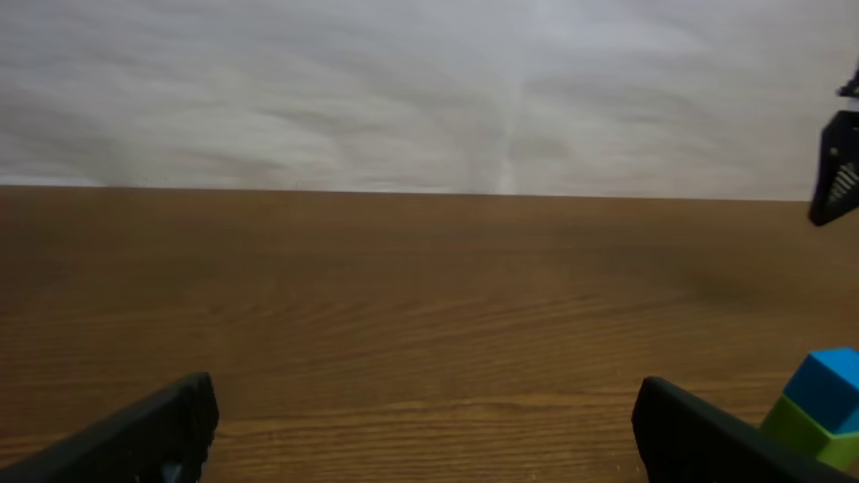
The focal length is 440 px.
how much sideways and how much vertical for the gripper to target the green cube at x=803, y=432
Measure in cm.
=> right: 18.9 centimeters, then down: 11.0 centimeters
